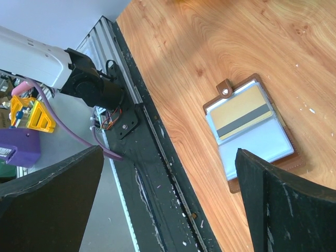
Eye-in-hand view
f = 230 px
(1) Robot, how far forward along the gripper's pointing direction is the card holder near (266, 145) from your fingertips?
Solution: Approx. 0.087 metres
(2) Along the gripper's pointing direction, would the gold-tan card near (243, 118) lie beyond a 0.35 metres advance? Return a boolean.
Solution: False
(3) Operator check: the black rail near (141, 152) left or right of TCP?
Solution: Left
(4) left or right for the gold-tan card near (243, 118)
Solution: Right
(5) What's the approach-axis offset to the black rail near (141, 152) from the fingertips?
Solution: Approx. 0.169 metres
